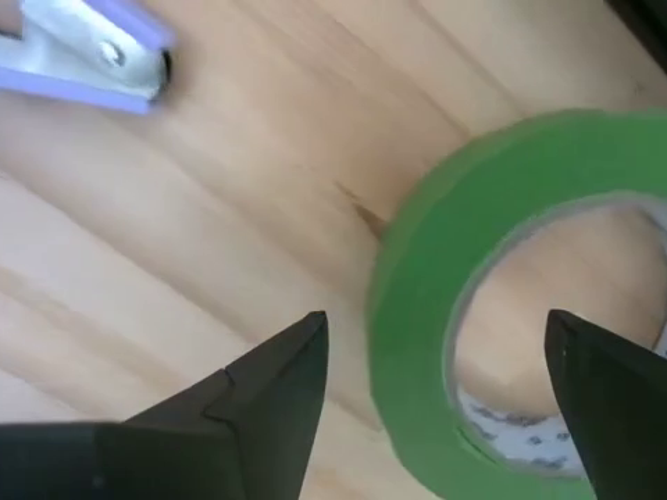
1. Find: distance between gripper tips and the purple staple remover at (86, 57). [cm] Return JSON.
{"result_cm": 10.1}
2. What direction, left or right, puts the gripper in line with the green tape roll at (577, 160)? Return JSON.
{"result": "right"}
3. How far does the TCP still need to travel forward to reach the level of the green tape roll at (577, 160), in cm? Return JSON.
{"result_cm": 0.9}
